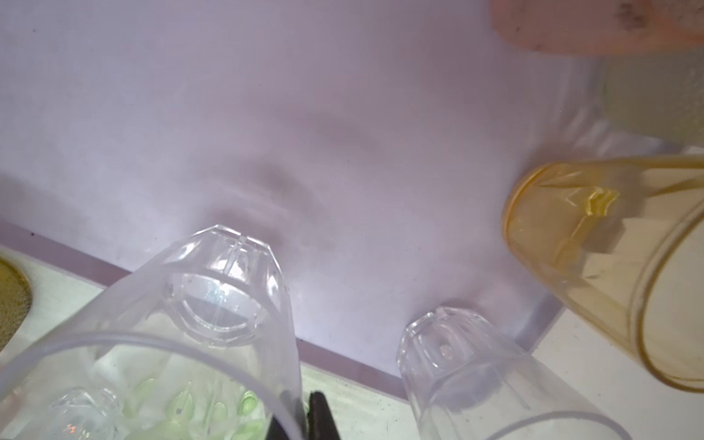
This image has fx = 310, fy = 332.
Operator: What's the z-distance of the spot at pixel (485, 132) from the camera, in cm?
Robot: That's 19.1 cm.
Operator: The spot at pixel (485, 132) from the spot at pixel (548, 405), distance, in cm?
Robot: Looks like 12.7 cm.
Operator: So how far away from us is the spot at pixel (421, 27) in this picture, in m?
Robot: Close to 0.169 m.
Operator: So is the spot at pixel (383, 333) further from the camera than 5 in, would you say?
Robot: Yep.
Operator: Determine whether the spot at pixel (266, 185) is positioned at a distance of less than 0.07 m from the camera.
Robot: Nope.
